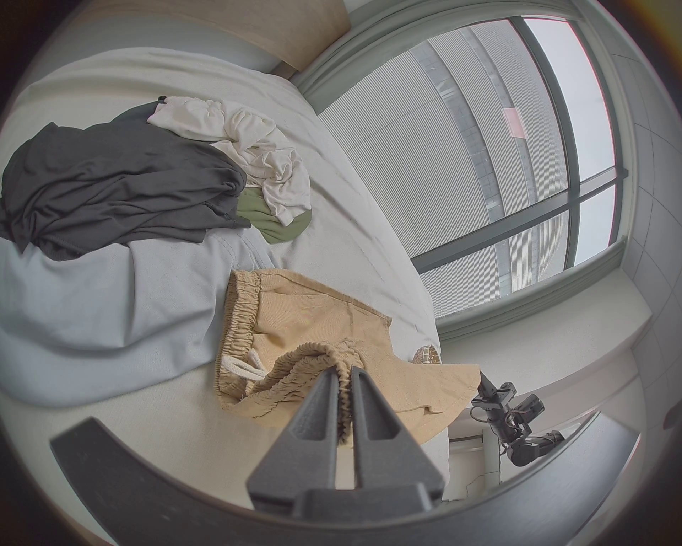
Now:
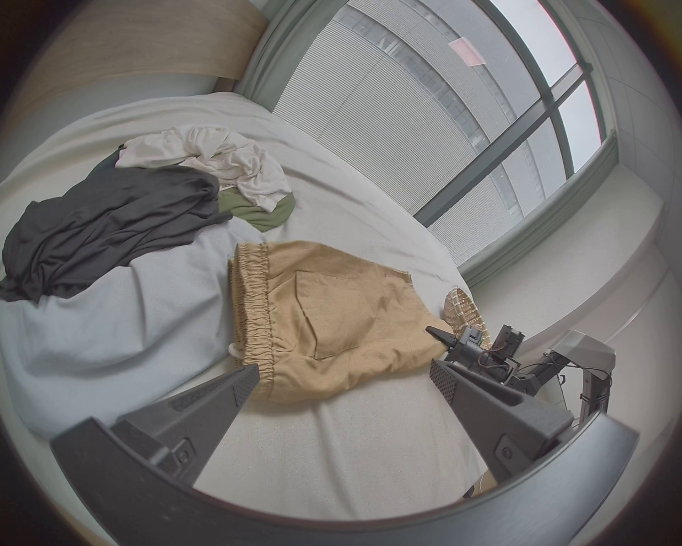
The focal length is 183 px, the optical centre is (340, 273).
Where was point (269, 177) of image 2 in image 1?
[295, 189]
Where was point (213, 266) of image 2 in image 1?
[215, 275]
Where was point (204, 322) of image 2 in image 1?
[190, 331]
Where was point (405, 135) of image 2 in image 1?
[431, 183]
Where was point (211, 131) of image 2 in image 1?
[257, 120]
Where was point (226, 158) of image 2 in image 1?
[261, 155]
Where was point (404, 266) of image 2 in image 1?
[389, 311]
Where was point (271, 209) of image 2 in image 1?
[286, 223]
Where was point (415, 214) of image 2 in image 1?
[413, 258]
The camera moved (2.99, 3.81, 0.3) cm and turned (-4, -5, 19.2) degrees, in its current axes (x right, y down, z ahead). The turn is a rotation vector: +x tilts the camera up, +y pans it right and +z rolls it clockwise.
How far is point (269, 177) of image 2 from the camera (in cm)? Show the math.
Same point in image 1: (295, 189)
Lens distortion: too large to triangulate
Depth ≈ 32.9 cm
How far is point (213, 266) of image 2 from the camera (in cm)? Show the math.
Same point in image 1: (215, 275)
Lens distortion: too large to triangulate
Depth ≈ 17.1 cm
